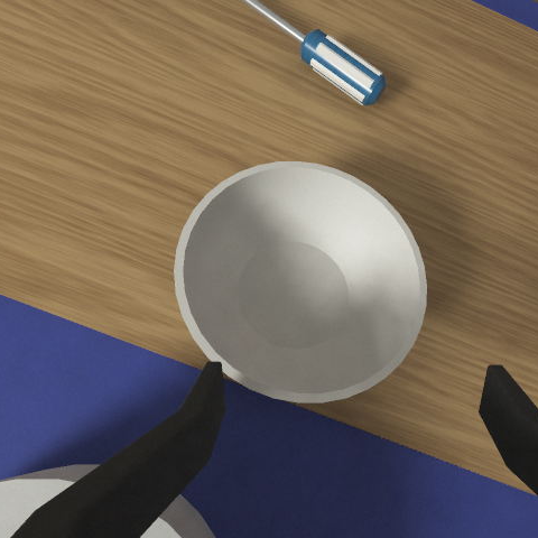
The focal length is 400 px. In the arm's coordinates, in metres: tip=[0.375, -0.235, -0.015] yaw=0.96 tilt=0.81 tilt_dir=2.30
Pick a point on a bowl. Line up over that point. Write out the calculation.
Bowl: at (300, 281)
Going straight down, the gripper lands at: (336, 393)
Offset right in the picture ≈ -0.008 m
Offset up in the picture ≈ 0.049 m
Picture right, in the arm's axes = (cos(yaw), sin(yaw)) = (cos(0.96), sin(0.96)) = (0.574, 0.819)
Picture up, in the arm's axes = (-sin(yaw), cos(yaw)) = (-0.819, 0.574)
Move = offset right × picture right + offset up × picture up = -0.008 × (0.574, 0.819) + 0.049 × (-0.819, 0.574) = (-0.045, 0.022) m
Target = tip + move = (0.375, -0.235) + (-0.045, 0.022) = (0.330, -0.213) m
Length of the move = √((-0.045)² + 0.022²) = 0.050 m
Lined up to begin with (within 0.02 m)? 0.050 ≥ 0.02, so no
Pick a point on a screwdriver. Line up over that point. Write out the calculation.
Screwdriver: at (331, 59)
Going straight down, the gripper lands at: (336, 393)
Offset right in the picture ≈ 0.004 m
Offset up in the picture ≈ 0.172 m
Picture right, in the arm's axes = (cos(yaw), sin(yaw)) = (cos(0.96), sin(0.96)) = (0.574, 0.819)
Picture up, in the arm's axes = (-sin(yaw), cos(yaw)) = (-0.819, 0.574)
Move = offset right × picture right + offset up × picture up = 0.004 × (0.574, 0.819) + 0.172 × (-0.819, 0.574) = (-0.139, 0.102) m
Target = tip + move = (0.375, -0.235) + (-0.139, 0.102) = (0.236, -0.133) m
Length of the move = √((-0.139)² + 0.102²) = 0.172 m
Lined up to begin with (within 0.02 m)? 0.172 ≥ 0.02, so no
